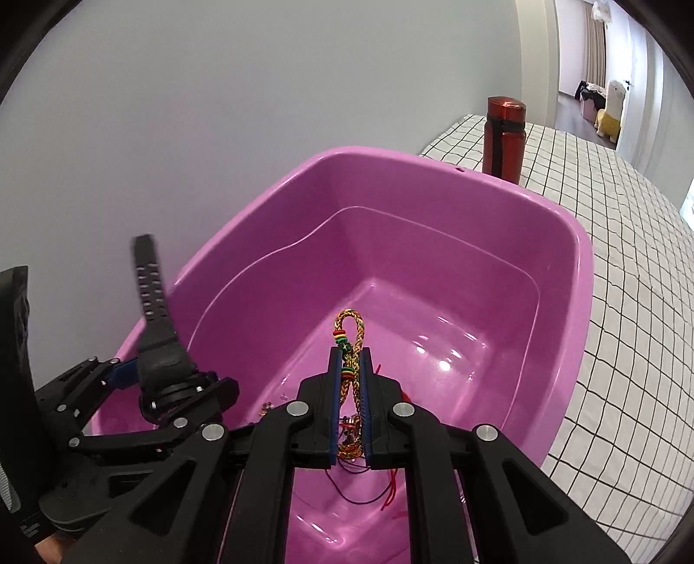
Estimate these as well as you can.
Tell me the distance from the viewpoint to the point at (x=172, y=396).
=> About 4.5 in.
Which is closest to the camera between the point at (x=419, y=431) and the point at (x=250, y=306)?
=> The point at (x=419, y=431).
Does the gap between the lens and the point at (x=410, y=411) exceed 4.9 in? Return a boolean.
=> False
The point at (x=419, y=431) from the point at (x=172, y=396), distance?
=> About 4.9 in.
